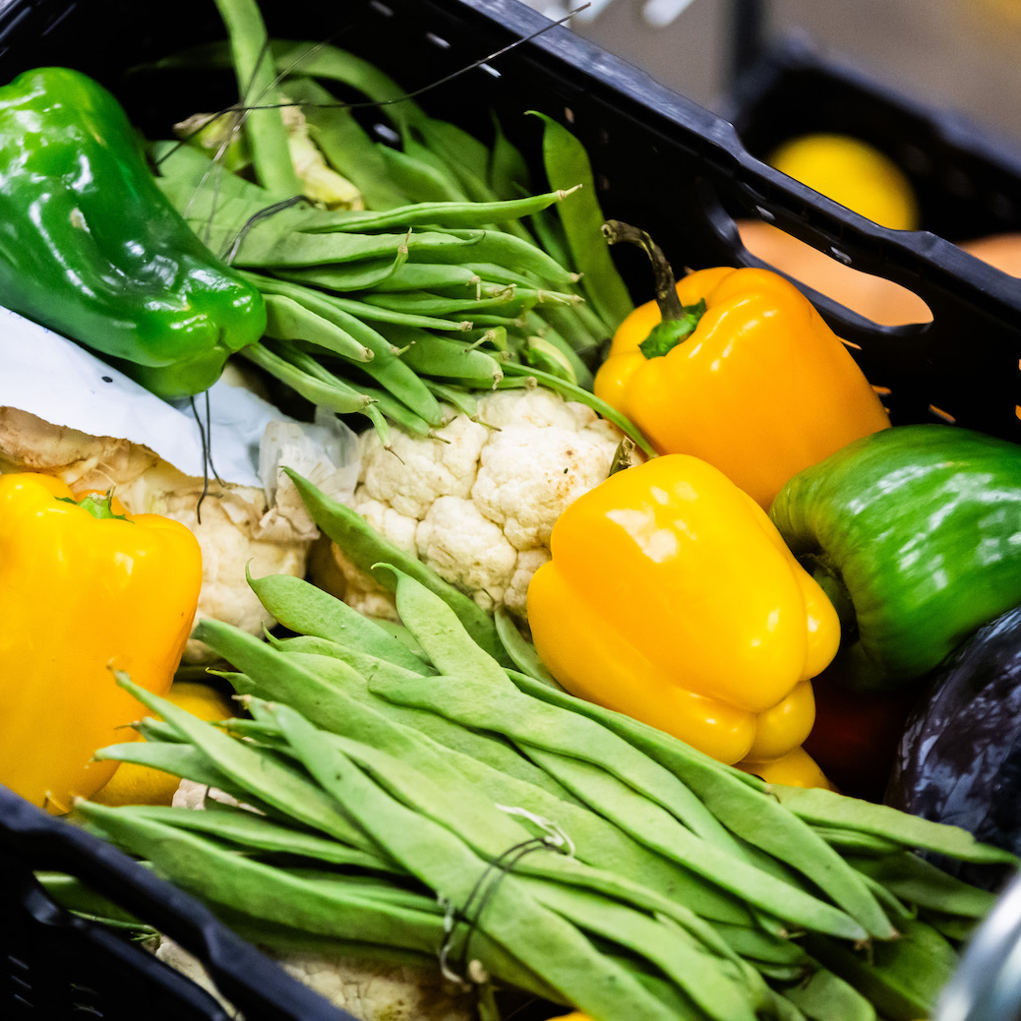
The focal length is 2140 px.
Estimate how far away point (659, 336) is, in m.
0.763
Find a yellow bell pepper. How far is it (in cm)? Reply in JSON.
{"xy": [50, 634], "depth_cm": 69.6}
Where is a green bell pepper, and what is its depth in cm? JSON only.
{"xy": [936, 540], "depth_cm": 70.2}
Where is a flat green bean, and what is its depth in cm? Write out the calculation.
Pixel: (464, 766)
Edge pixels: (195, 630), (748, 918)
Apparent size = √((748 − 195)² + (918 − 630)²) = 624 px
Physical size ≈ 18.7 cm
Distance = focal length × physical size ÷ apparent size = 2140 × 18.7 ÷ 624 = 64.1 cm
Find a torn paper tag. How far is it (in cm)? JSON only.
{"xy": [95, 388], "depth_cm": 73.3}
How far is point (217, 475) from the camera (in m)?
0.753
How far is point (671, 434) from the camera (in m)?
0.763
